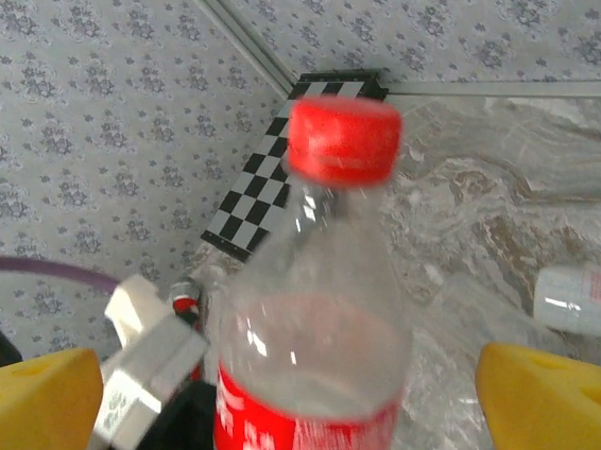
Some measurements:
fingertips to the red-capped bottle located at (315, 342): 3 cm
